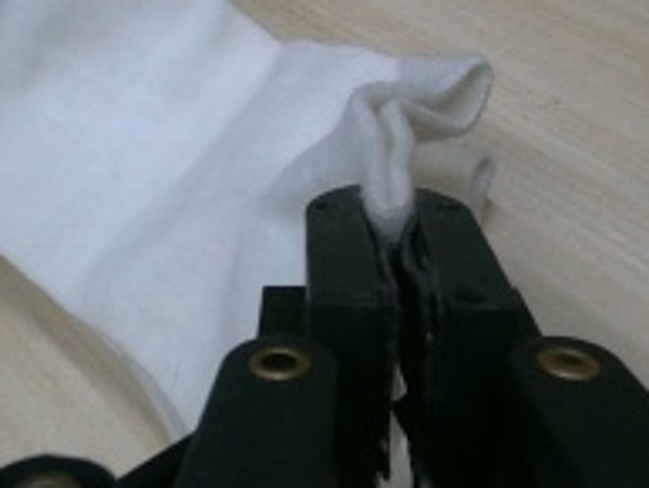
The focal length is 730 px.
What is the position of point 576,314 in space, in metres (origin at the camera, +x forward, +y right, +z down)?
(0.150, 0.051, 0.014)

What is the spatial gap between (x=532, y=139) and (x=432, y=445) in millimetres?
109

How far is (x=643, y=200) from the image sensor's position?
15.7cm

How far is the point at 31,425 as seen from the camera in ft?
0.542

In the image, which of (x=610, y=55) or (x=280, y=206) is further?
(x=610, y=55)

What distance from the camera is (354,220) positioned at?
93 mm

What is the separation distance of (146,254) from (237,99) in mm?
44

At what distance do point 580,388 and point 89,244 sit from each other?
0.421ft

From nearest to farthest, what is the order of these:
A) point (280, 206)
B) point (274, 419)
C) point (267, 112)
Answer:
point (274, 419) → point (280, 206) → point (267, 112)

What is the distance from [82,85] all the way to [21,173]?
2.6 cm

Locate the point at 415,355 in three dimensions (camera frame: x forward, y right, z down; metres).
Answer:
(0.085, 0.010, 0.013)

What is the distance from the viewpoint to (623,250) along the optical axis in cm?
15.4

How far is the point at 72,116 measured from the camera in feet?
0.576

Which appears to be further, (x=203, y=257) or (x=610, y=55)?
(x=610, y=55)

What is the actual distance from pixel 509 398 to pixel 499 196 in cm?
9.9

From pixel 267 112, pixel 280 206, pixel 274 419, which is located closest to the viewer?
pixel 274 419

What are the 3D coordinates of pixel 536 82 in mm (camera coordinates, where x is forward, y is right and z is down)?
(175, 51, -39)

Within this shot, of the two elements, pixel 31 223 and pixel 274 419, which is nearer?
pixel 274 419

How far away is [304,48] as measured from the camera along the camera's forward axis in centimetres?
16.6

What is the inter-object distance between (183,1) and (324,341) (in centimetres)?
13.0

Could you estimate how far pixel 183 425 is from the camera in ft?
0.428

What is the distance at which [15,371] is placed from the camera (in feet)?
0.564

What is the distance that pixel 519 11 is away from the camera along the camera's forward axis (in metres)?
0.185
